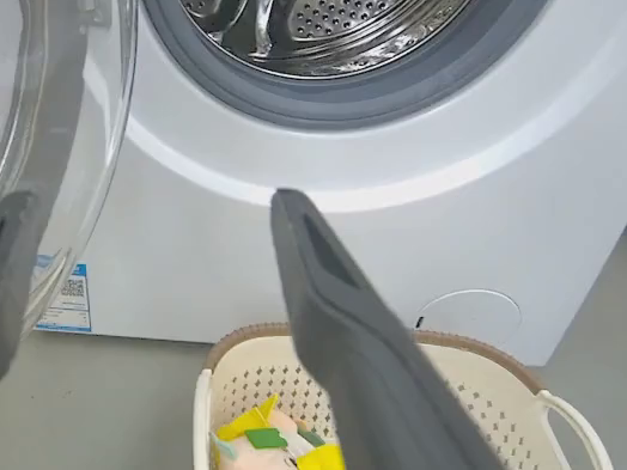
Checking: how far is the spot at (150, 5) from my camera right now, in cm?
45 cm
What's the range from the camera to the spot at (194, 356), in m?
0.70 m
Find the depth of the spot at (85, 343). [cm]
69 cm
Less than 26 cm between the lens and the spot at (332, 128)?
No
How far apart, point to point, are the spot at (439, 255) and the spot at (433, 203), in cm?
7 cm
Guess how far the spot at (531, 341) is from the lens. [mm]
729 mm
